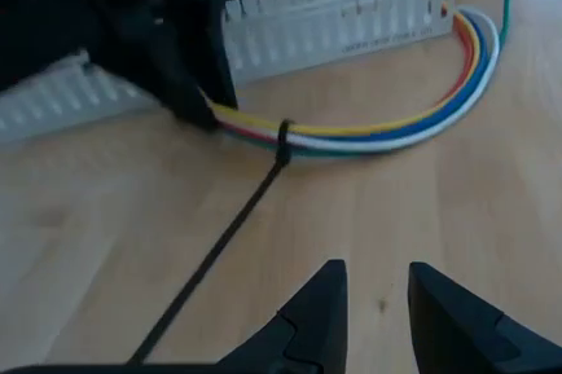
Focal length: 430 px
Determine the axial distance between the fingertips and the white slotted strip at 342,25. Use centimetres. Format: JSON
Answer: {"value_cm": 26.3}
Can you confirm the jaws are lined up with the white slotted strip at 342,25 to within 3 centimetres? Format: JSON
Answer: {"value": false}
